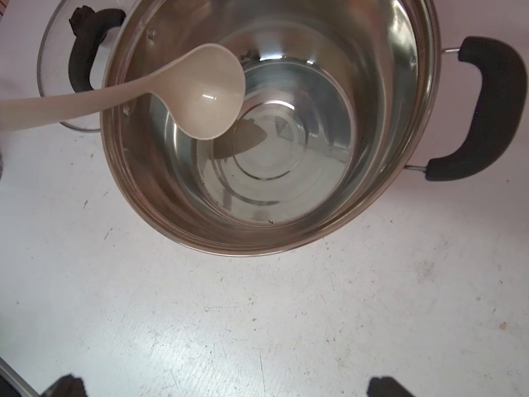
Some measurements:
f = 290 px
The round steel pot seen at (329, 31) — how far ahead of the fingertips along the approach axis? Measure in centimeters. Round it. 27
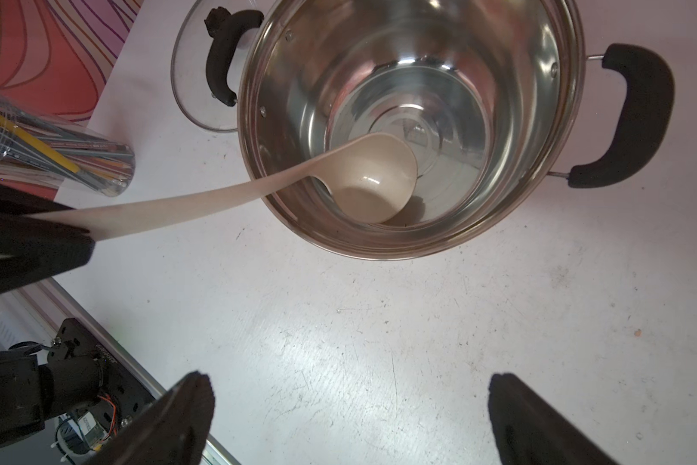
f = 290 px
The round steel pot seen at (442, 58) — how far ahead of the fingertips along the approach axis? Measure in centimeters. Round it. 29
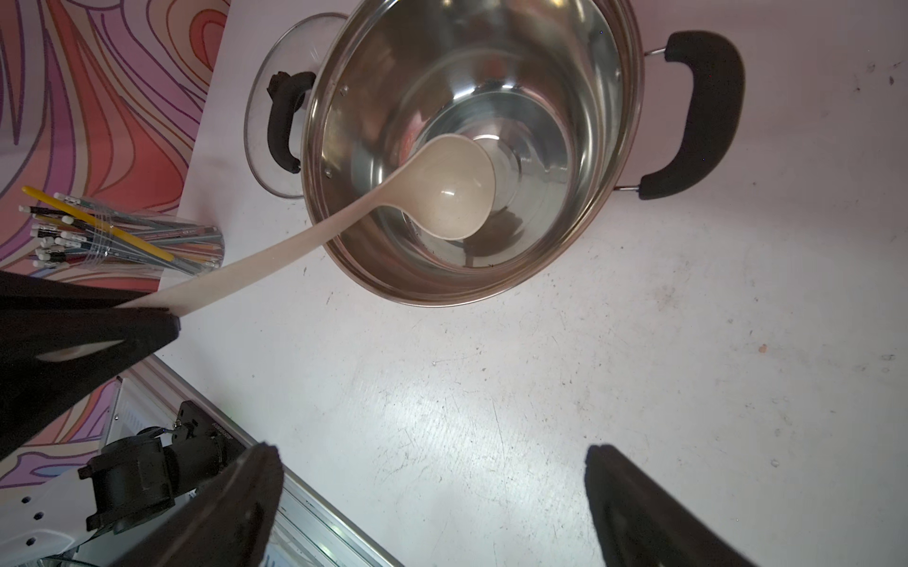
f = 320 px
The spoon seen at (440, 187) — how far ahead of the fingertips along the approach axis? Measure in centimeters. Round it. 21
